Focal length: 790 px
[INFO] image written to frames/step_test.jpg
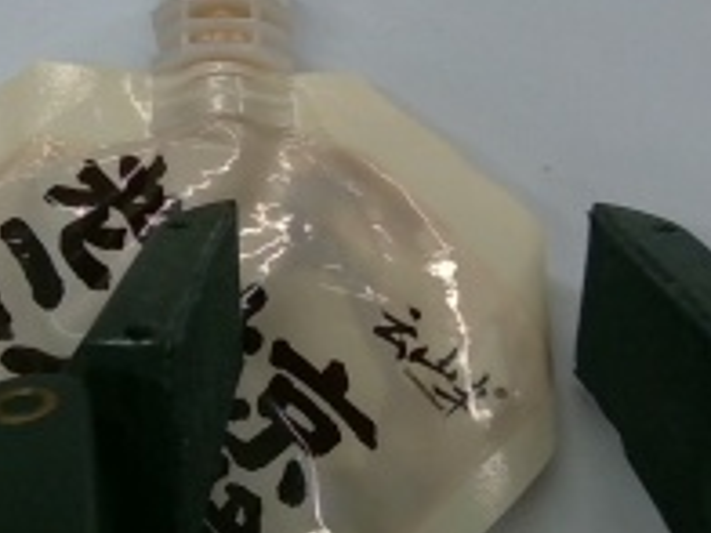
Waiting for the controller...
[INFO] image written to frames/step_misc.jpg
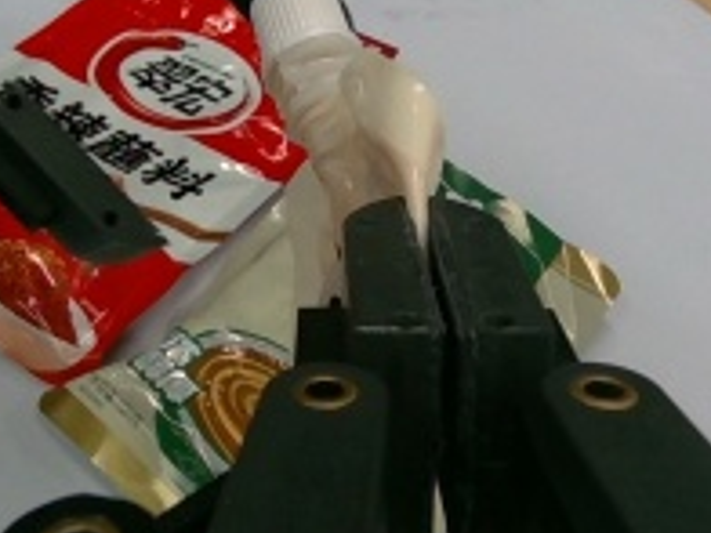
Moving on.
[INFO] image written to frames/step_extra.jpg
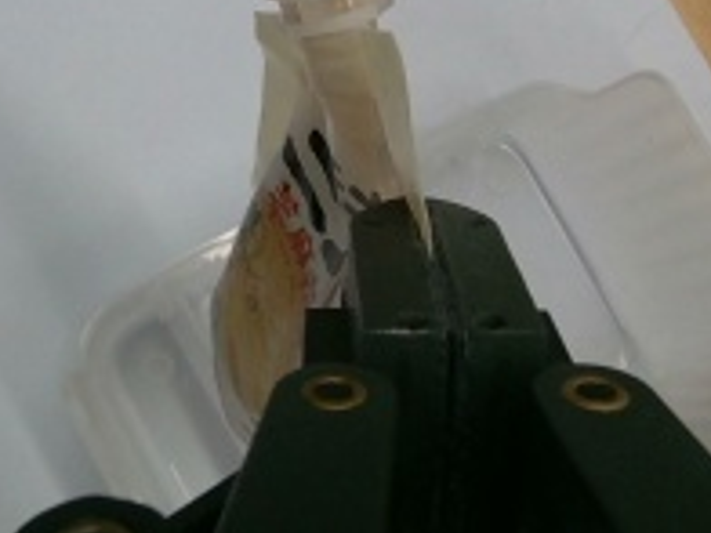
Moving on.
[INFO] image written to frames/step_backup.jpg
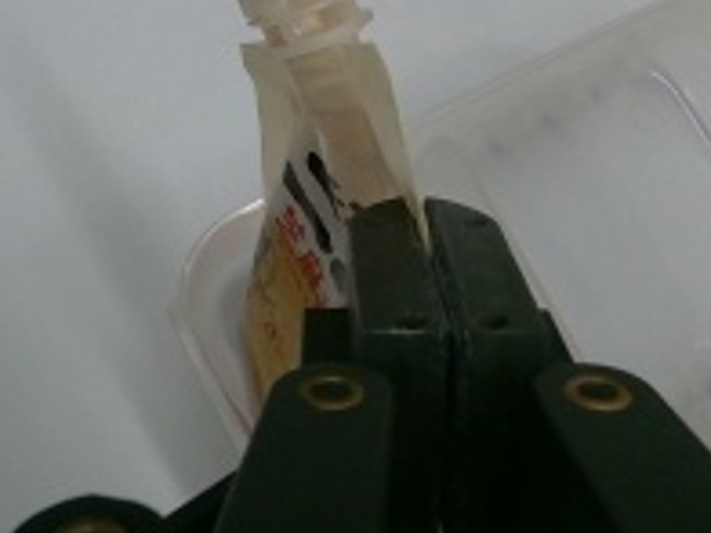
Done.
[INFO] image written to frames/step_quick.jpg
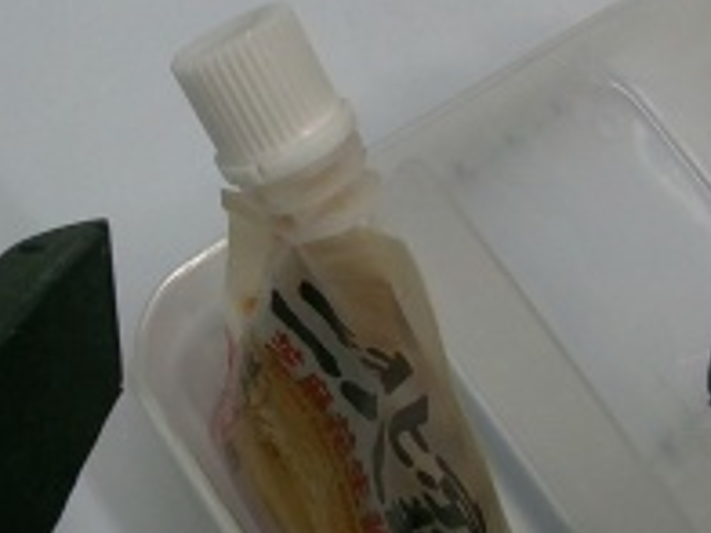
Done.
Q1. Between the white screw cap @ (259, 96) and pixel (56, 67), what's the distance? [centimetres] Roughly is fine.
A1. Just about 19 cm.

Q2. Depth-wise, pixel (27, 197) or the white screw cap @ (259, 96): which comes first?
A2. It looks like the white screw cap @ (259, 96) is nearer.

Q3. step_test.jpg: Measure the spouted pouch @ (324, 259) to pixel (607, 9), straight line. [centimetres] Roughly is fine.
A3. I get 8 cm.

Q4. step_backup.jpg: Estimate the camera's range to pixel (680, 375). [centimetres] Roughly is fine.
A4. It's roughly 29 cm from the lens.

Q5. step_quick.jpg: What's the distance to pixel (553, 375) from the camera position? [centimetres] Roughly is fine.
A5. 27 cm, roughly.

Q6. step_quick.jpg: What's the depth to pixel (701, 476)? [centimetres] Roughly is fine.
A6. Maybe 27 cm.

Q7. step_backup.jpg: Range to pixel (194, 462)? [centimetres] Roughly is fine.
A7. Looks like 26 cm.

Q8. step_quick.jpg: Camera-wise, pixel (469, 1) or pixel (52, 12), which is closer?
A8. pixel (52, 12)

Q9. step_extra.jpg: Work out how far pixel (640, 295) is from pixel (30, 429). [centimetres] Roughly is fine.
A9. Close to 26 cm.

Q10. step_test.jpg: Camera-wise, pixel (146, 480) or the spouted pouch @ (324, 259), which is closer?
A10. Pixel (146, 480) sits closer.

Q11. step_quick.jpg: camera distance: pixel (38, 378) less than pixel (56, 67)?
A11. yes

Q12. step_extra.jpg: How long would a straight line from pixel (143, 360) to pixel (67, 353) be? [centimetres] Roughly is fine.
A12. I get 3 cm.

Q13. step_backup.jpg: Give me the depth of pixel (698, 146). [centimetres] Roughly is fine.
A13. Around 31 cm.

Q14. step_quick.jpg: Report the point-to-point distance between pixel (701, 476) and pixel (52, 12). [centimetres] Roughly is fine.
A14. 27 cm or so.

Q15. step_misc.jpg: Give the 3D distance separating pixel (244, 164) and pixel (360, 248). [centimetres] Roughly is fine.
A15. Roughly 25 cm in a straight line.

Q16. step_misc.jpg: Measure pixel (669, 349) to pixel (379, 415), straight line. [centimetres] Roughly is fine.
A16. My estimate is 27 cm.

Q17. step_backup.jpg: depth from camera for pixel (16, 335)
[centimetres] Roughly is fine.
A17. Pixel (16, 335) sits about 25 cm away.

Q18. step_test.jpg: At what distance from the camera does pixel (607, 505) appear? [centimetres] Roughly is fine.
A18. 11 cm, roughly.

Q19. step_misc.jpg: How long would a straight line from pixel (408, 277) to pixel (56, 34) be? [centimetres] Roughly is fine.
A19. Somewhere around 35 cm.

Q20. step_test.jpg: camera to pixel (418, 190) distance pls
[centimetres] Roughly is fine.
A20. Estimated at 12 cm.

